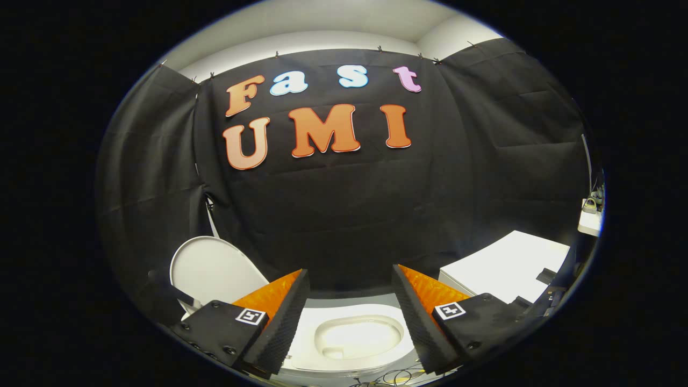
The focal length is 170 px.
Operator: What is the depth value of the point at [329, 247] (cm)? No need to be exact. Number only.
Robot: 116
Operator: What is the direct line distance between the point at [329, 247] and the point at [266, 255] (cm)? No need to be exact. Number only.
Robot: 52
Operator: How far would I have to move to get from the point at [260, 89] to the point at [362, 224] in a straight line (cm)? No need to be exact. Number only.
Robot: 127
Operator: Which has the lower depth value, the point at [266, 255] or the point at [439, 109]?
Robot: point at [439, 109]
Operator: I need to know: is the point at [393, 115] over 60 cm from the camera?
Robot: Yes.
